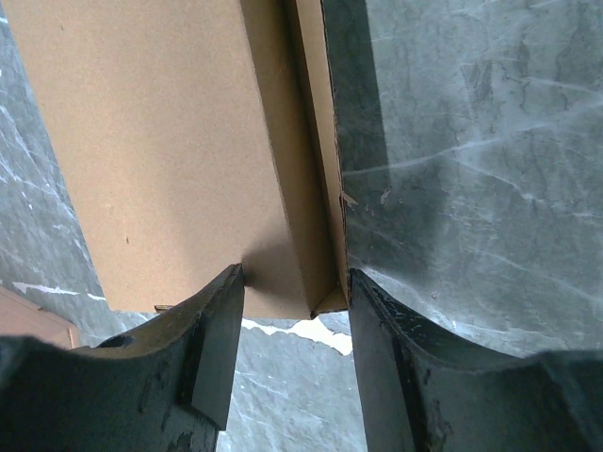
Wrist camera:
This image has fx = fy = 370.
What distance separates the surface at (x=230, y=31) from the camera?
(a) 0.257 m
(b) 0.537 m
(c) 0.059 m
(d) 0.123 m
d
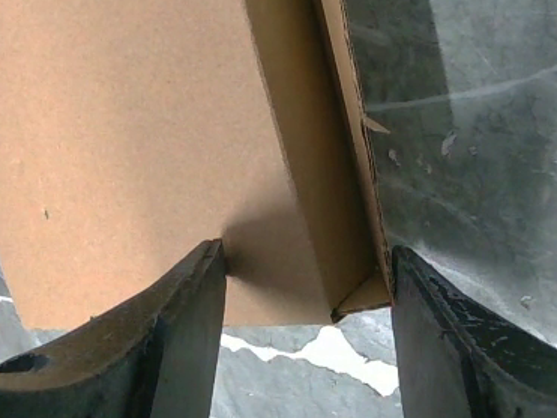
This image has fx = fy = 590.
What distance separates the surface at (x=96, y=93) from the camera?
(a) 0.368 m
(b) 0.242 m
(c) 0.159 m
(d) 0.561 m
c
